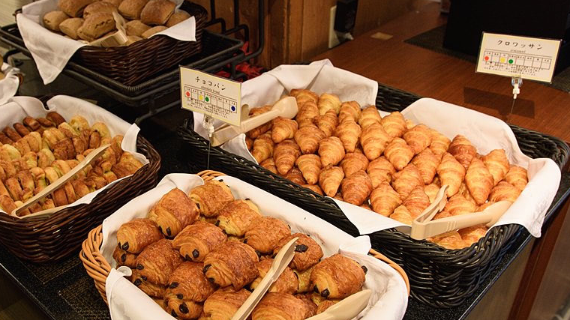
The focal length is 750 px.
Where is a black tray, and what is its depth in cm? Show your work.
Position in the image: (409, 253)
Opposite edges: (186, 157), (508, 247)
Span in pixels = √((508 − 186)² + (247 − 157)²) = 334 px
True span ≈ 48.6 cm
Distance = focal length × true span / span in pixels = 750 × 48.6 / 334 = 109.1 cm
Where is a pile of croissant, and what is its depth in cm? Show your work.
Position in the image: (384, 163)
Opposite edges: (253, 129), (517, 197)
Span in pixels = √((517 − 253)² + (197 − 129)²) = 273 px
True span ≈ 46.3 cm
Distance = focal length × true span / span in pixels = 750 × 46.3 / 273 = 127.2 cm
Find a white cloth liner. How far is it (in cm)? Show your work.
Position in the image: (418, 113)
Opposite edges: (244, 83), (556, 186)
Span in pixels = √((556 − 244)² + (186 − 83)²) = 329 px
True span ≈ 58.8 cm
Distance = focal length × true span / span in pixels = 750 × 58.8 / 329 = 134.0 cm
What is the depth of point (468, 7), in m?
1.655
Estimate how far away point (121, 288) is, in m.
0.979
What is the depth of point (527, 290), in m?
1.495
